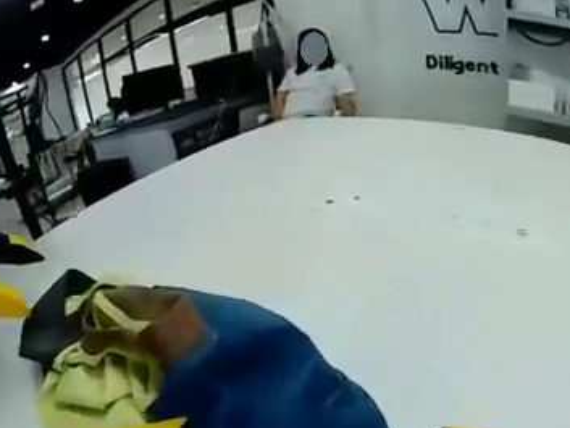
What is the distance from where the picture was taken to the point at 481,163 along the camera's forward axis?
1.649ft

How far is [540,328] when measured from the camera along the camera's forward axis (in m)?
0.18

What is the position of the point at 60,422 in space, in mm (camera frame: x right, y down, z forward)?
(-156, 130, 160)

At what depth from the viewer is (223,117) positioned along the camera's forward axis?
7.390 feet

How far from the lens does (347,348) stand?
0.667 ft

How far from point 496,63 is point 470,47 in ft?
0.68

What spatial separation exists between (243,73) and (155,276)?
2593 millimetres

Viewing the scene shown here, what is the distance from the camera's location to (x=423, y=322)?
21.2cm

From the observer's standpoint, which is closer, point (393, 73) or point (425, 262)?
point (425, 262)

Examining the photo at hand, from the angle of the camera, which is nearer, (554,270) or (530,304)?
(530,304)

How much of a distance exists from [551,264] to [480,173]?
25.1 centimetres

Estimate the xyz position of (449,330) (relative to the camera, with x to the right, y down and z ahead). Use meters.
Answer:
(0.111, 0.075, 0.200)

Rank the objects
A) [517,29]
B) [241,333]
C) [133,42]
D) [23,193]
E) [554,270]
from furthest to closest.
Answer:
[133,42] → [517,29] → [23,193] → [554,270] → [241,333]

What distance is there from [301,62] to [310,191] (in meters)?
1.95

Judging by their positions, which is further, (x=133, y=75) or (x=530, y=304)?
(x=133, y=75)

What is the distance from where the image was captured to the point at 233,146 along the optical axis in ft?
2.73

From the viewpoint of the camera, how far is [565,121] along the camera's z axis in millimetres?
1283

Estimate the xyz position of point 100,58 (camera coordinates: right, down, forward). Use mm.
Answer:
(-2923, -2613, 4500)

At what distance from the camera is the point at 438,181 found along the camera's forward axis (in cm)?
44.5

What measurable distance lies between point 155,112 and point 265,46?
1.01 m

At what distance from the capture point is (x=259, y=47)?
2.36 m

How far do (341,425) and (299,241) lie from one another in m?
0.21

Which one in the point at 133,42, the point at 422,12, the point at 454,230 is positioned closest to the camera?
the point at 454,230
